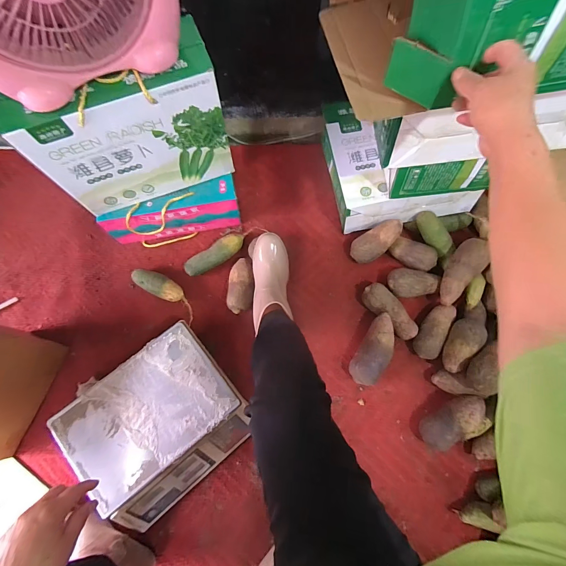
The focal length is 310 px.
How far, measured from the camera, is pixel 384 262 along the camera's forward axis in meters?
0.860

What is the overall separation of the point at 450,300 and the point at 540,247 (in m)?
0.554

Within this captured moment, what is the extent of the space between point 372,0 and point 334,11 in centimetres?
7.4

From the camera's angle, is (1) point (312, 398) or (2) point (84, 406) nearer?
(1) point (312, 398)

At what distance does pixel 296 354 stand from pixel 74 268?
0.708m

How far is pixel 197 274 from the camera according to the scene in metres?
0.816

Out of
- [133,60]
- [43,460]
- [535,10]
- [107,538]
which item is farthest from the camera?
[43,460]

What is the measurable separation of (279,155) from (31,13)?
674mm

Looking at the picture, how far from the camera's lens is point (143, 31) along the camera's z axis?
1.555 feet

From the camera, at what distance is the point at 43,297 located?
82.5 centimetres

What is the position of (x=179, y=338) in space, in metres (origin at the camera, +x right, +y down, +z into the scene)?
(-0.235, 0.127, 0.703)

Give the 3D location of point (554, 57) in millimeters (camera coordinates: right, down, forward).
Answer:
(320, -266, 363)

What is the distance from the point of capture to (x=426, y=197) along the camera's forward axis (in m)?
0.777

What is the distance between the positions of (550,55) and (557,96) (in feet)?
0.621

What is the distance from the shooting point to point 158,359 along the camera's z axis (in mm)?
686

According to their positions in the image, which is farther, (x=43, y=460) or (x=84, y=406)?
(x=43, y=460)

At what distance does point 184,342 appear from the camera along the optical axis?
0.702m

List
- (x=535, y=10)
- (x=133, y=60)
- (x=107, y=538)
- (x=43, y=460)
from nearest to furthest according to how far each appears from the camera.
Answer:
1. (x=535, y=10)
2. (x=133, y=60)
3. (x=107, y=538)
4. (x=43, y=460)

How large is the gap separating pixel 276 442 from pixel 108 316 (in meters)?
0.616

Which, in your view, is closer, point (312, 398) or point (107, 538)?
point (312, 398)

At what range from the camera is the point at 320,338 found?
80.9 cm

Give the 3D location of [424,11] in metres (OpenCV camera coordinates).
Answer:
(0.157, -0.302, 0.343)

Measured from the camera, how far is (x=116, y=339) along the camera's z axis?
31.34 inches
